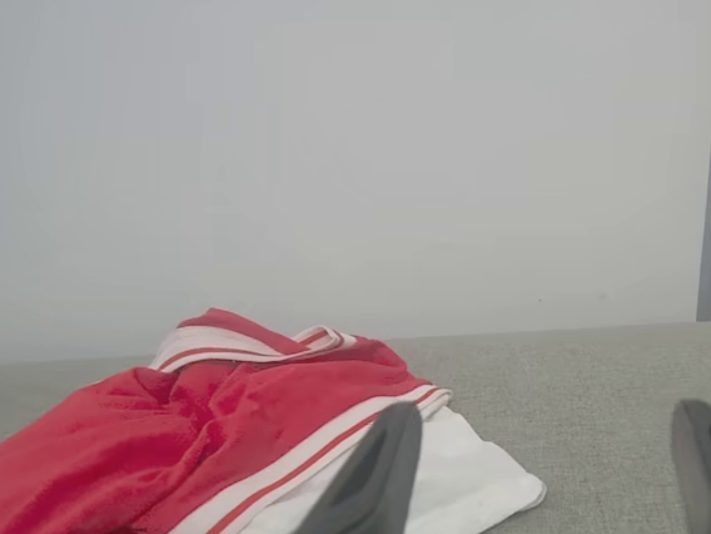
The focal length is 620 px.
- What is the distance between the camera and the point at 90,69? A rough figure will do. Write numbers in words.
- fifty-eight centimetres
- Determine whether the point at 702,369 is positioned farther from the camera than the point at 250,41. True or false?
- false
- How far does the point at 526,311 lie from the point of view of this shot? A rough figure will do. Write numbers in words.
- fifty-nine centimetres
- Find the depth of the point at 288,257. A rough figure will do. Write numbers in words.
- sixty-one centimetres
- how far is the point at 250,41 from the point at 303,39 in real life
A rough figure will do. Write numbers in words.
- four centimetres
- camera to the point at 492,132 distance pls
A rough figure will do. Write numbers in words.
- fifty-four centimetres
